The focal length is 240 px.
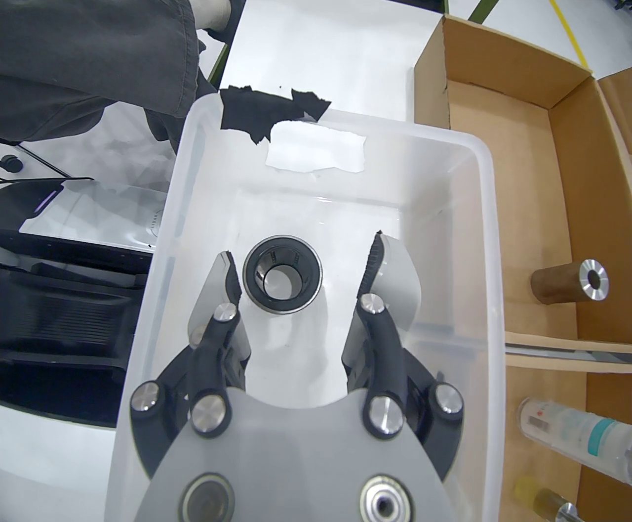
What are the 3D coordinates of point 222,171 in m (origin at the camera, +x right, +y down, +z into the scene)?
(-0.081, -0.075, 0.221)

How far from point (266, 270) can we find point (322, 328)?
0.240ft

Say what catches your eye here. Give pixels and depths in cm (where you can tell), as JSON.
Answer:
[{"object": "black ring", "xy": [282, 277]}, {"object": "clear bin", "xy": [489, 197]}, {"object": "white label", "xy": [316, 152], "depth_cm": 18.0}]

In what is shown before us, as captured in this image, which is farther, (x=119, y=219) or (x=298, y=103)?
(x=119, y=219)

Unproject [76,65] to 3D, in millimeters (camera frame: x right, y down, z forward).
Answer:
(-227, -182, 206)

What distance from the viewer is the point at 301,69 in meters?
0.277

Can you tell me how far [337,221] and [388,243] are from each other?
0.442 ft

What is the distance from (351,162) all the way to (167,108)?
0.302 metres

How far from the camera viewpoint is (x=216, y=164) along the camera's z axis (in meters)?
0.209

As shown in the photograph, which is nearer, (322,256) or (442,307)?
(442,307)

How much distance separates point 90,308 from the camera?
0.461m

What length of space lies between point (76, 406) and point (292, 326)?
0.489 m

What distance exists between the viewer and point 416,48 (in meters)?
0.302

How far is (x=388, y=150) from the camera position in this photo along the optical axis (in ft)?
0.554

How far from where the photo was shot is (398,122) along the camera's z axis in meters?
0.150

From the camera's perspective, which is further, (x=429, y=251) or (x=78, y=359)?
(x=78, y=359)

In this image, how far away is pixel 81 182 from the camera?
1.484 feet

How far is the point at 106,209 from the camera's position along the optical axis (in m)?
0.435
